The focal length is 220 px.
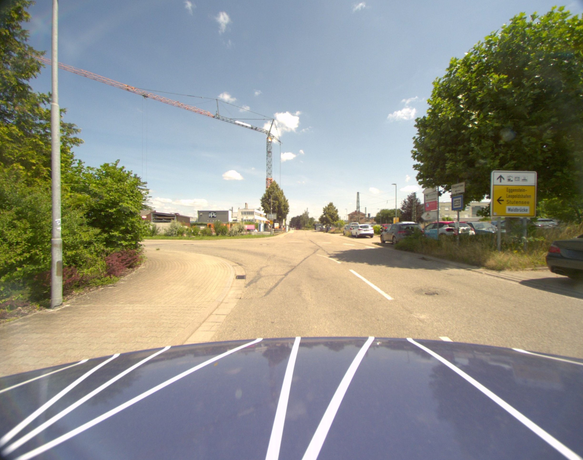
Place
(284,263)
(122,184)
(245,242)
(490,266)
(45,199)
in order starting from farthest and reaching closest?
1. (245,242)
2. (284,263)
3. (122,184)
4. (490,266)
5. (45,199)

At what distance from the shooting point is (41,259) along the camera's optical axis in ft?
15.0

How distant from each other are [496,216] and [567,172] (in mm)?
2985

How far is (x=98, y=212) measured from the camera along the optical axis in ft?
21.7

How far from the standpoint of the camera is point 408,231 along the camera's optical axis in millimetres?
12078

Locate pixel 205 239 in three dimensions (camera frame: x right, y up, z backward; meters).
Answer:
(-10.04, -1.18, -26.06)

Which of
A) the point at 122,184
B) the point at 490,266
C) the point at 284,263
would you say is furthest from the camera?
the point at 284,263

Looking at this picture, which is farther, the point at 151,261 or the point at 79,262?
the point at 151,261

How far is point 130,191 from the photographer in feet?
26.3

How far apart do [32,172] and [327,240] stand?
2004 centimetres

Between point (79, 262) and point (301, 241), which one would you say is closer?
point (79, 262)

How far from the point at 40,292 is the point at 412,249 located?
12.6 metres

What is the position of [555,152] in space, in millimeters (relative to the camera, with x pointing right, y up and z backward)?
(8728, 2569, -6843)

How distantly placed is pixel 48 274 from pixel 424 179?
477 inches

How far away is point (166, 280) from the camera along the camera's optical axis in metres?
6.57

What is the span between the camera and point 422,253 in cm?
1009

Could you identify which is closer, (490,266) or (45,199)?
(45,199)

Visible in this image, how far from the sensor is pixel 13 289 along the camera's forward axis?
4.30m

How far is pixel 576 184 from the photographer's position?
7036 mm

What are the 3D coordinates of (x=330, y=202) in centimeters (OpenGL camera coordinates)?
(1299, 909, -7137)

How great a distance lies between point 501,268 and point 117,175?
1256cm

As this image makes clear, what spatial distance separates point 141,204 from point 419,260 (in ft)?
36.7

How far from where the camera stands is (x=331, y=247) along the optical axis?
52.3ft
